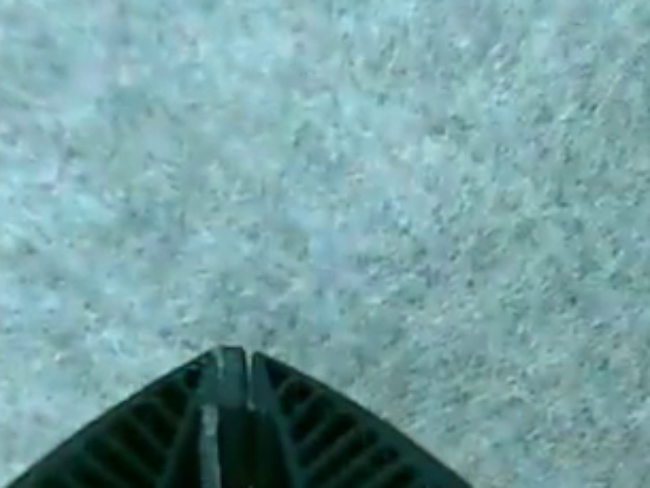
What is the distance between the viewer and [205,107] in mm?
126

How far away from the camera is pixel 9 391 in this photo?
0.418 ft

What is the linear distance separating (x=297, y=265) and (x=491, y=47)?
0.040 metres

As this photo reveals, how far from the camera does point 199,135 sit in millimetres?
127

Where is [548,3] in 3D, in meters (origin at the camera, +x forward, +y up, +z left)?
(0.135, 0.033, -0.031)

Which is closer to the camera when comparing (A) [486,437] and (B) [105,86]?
(B) [105,86]

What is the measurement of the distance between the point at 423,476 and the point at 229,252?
0.043m

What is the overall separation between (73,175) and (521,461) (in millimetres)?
79

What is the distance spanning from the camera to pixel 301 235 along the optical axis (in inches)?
5.23

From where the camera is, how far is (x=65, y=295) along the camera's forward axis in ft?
0.415

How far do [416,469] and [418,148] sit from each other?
4.9cm

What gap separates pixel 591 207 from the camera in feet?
0.471

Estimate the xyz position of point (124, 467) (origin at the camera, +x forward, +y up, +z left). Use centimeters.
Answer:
(10.5, -2.4, 2.2)

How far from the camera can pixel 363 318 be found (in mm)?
138

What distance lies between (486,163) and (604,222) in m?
0.021

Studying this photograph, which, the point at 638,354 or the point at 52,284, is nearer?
the point at 52,284

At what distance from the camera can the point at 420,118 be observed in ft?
0.439

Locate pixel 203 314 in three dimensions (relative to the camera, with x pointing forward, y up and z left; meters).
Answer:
(0.132, -0.010, 0.017)

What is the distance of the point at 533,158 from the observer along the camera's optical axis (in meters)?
0.139

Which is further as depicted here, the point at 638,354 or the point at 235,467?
the point at 638,354

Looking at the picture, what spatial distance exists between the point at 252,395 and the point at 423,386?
3.2 cm
